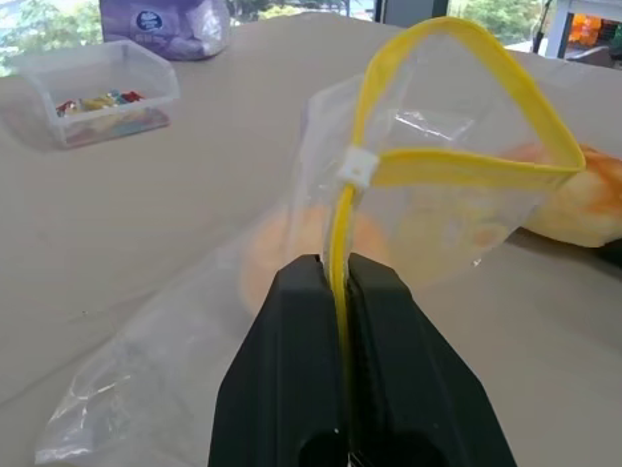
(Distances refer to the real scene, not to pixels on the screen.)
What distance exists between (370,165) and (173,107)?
1.150 ft

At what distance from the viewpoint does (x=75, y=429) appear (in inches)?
6.32

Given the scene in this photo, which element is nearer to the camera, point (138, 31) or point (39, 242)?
point (39, 242)

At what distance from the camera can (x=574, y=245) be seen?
25.7cm

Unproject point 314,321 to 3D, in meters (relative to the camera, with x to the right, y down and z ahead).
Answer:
(0.000, 0.012, 0.072)

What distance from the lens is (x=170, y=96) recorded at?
389 mm

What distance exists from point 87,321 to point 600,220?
231 mm

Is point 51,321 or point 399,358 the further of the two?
point 51,321

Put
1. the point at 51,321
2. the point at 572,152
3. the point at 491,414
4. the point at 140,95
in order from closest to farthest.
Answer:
1. the point at 491,414
2. the point at 572,152
3. the point at 51,321
4. the point at 140,95

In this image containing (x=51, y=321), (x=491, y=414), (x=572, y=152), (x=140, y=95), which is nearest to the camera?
(x=491, y=414)

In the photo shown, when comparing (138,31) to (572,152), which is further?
(138,31)

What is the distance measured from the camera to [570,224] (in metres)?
0.25

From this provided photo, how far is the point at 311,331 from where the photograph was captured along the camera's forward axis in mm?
70

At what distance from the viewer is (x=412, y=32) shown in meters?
0.12

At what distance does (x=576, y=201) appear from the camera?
252 millimetres

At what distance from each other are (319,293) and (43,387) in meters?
0.14

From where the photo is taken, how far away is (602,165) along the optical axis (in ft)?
0.85

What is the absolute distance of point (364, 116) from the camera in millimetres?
103

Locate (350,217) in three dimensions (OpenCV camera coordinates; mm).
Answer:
(7, -3, 92)

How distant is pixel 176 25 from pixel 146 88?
0.13 meters

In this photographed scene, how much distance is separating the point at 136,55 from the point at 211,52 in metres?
0.13

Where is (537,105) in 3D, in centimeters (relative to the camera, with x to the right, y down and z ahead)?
(5.8, -3.3, 13.8)

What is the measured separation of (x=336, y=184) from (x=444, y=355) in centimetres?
3.8
